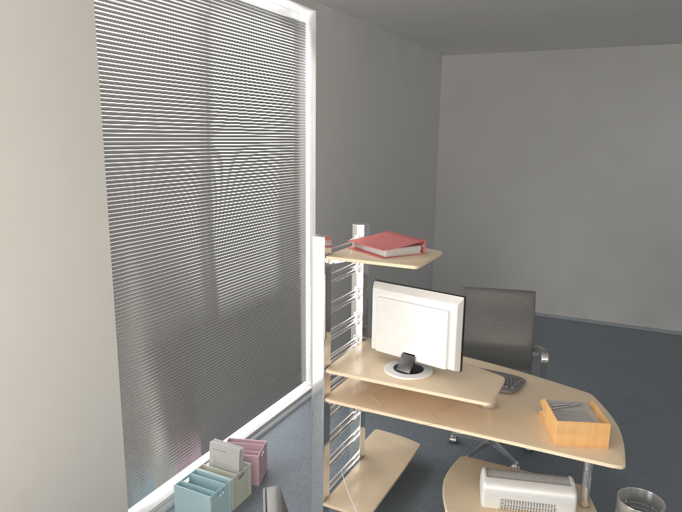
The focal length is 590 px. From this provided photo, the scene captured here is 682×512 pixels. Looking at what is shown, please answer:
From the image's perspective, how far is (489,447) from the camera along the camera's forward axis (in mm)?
3982

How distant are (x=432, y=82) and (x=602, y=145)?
6.48ft

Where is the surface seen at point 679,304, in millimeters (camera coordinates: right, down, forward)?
(3613, 516, 6314)

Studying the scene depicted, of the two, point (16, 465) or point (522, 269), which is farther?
point (522, 269)

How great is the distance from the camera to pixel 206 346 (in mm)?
3603

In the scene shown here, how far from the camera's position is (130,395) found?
307 cm

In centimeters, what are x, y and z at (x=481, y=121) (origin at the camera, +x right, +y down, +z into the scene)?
(165, -157, 690)

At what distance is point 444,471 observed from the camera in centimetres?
370

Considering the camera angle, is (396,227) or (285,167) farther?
(396,227)

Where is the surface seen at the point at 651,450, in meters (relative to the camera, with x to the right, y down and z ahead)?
(2.08, 1.31, 3.97)

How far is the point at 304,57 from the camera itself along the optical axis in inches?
170

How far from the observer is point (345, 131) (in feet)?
16.0

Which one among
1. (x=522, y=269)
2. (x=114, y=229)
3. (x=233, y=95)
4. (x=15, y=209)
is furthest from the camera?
(x=522, y=269)

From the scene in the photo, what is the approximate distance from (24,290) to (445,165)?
18.2 feet

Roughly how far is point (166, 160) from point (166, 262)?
55 cm

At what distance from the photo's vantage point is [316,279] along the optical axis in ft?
9.58

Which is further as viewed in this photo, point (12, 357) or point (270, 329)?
point (270, 329)

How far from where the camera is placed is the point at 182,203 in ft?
10.8

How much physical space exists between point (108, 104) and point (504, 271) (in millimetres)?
5359

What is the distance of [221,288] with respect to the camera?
145 inches

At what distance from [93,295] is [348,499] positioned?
1.69m

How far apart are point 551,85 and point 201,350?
4.96 meters

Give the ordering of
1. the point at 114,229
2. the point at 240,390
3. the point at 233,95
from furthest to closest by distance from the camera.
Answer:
the point at 240,390, the point at 233,95, the point at 114,229
